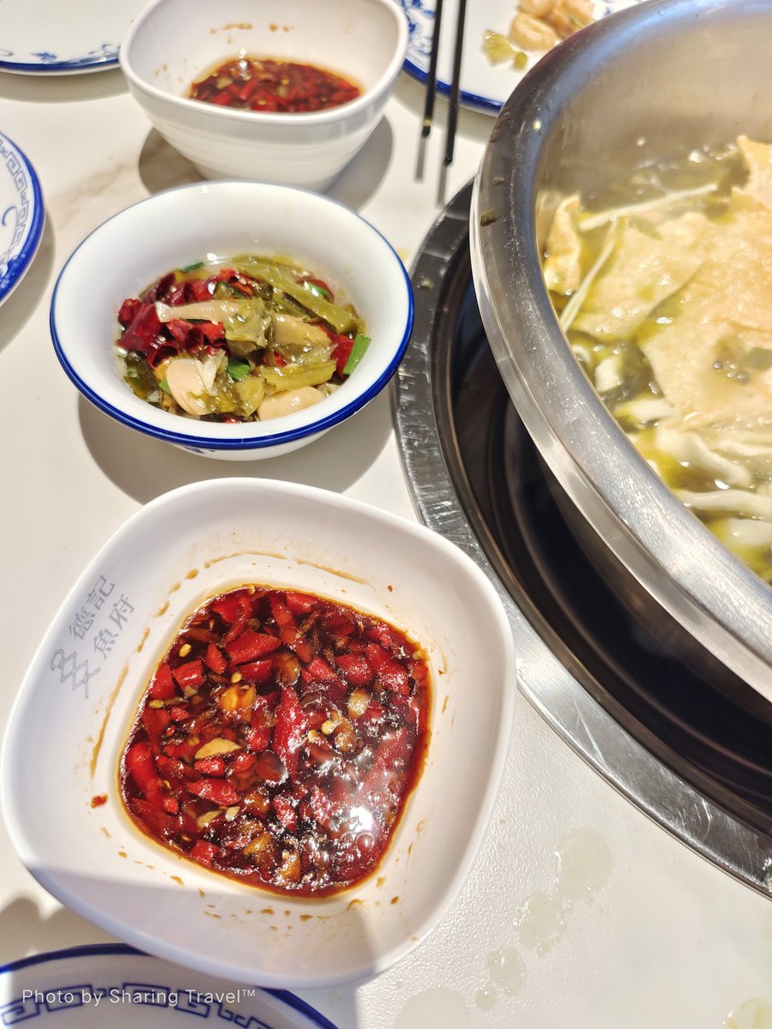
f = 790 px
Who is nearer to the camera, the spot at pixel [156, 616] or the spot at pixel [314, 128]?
the spot at pixel [156, 616]
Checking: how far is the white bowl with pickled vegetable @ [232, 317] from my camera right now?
254 millimetres
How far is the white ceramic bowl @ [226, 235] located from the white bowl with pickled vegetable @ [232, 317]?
35 millimetres
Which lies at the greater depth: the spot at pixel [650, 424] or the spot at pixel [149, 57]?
the spot at pixel [149, 57]
